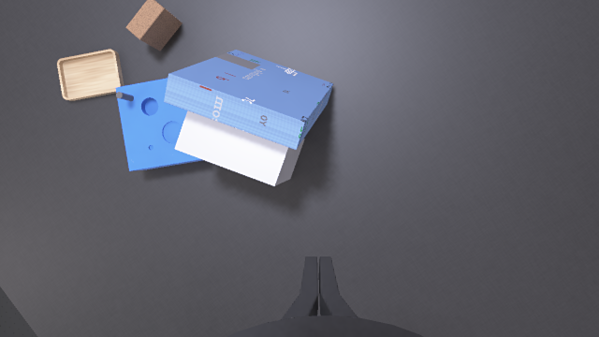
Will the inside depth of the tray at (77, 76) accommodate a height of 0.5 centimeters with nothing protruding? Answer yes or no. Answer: yes
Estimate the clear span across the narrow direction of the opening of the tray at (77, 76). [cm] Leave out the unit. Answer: 5.2
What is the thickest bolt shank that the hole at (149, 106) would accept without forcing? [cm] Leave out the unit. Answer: 2.3
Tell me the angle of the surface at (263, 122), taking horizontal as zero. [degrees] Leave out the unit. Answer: 21
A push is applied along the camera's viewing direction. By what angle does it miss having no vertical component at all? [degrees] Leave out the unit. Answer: 84
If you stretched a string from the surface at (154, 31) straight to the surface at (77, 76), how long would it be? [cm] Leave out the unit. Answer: 14.8
